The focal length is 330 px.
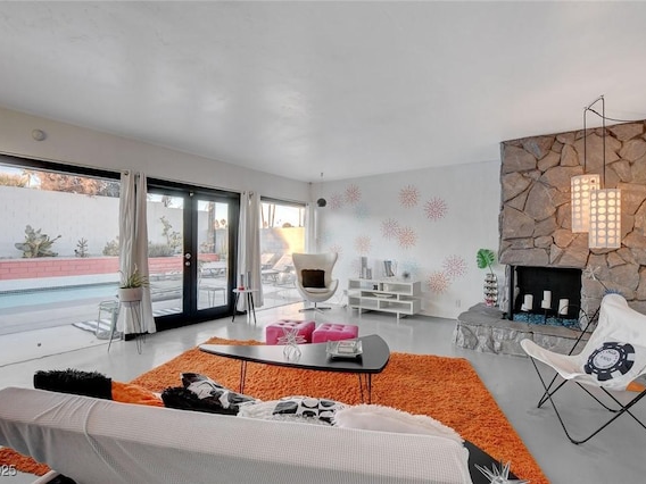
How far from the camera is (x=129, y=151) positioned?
4194 millimetres

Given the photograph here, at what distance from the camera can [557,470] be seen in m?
1.90

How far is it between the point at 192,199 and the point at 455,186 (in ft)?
14.0

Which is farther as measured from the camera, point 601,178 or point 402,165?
point 402,165

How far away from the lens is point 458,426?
2262 mm

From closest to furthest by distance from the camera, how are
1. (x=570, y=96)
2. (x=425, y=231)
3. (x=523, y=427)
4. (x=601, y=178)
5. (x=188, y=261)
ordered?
(x=523, y=427), (x=570, y=96), (x=601, y=178), (x=188, y=261), (x=425, y=231)

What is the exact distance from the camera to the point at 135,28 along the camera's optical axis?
2.01 metres

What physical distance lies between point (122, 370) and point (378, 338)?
8.26 feet

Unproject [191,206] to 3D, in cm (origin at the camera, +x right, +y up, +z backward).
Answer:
(-202, 55, -504)

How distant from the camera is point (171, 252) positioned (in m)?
4.84

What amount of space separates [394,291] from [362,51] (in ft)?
14.6

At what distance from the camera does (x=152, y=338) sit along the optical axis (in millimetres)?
4324

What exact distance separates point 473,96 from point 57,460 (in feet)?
11.5

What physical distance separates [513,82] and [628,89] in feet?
3.40

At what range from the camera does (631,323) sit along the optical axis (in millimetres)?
2572

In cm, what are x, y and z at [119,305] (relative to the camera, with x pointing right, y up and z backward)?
(-253, -79, -406)

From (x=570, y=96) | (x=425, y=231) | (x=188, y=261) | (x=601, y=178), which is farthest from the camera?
(x=425, y=231)

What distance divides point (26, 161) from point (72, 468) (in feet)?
12.2

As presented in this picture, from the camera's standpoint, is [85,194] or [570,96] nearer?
[570,96]

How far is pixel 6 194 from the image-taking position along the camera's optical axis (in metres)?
3.44

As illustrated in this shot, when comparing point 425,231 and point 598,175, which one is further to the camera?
point 425,231

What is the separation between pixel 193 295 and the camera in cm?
506

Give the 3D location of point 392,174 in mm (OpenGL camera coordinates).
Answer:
(1318, 1280, -6283)
